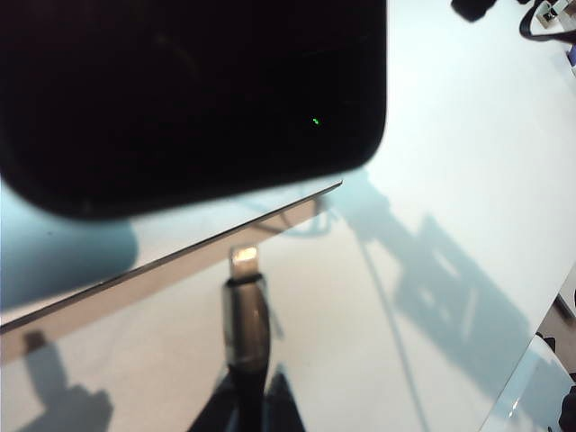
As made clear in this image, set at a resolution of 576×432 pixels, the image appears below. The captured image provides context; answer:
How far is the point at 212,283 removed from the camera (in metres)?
0.214

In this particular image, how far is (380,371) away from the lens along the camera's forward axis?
9.99 inches

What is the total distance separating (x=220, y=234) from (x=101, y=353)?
74mm

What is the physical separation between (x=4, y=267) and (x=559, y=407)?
16.23 inches

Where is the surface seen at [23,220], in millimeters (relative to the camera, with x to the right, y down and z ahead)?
(-106, 1, 159)

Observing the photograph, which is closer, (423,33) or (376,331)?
(376,331)

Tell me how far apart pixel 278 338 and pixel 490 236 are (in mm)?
270

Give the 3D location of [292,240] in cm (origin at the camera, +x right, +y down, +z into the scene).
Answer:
(-0.2, 1.5, 25.7)

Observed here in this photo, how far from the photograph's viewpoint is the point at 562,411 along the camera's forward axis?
0.347 meters

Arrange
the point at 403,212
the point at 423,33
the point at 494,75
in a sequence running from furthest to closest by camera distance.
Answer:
the point at 494,75, the point at 423,33, the point at 403,212

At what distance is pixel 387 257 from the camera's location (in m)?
0.301

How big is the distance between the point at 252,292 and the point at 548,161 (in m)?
0.618

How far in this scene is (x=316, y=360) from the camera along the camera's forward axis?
9.07 inches

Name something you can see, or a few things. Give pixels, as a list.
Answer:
- phone [180,90]

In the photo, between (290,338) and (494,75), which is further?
(494,75)

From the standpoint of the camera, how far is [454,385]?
28.5cm

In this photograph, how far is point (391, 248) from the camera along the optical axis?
0.308 meters

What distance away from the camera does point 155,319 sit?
0.625 ft
